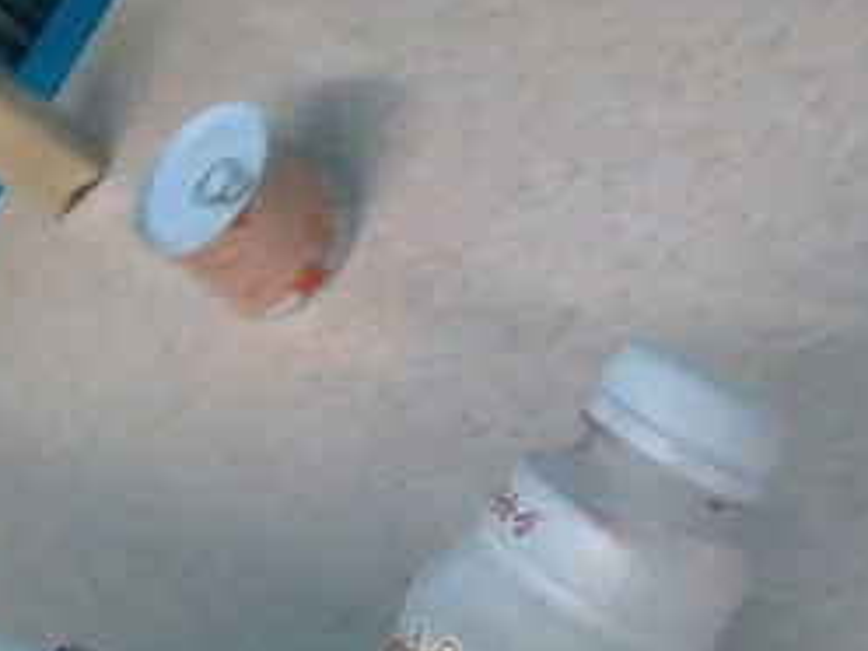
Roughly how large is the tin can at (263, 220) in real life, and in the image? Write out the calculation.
Physical size ≈ 9.3 cm
Edge pixels: (165, 149), (335, 272)
Size in pixels = √((335 - 165)² + (272 - 149)²) = 210 px
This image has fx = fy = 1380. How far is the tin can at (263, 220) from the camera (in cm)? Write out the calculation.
Distance = focal length × physical size / size in pixels = 1380 × 9.3 / 210 = 61.1 cm
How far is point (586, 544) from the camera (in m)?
0.264
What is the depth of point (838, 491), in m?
0.433
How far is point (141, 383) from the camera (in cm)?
64.4
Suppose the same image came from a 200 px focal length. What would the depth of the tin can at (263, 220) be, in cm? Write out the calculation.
Distance = focal length × physical size / size in pixels = 200 × 9.3 / 210 = 8.9 cm
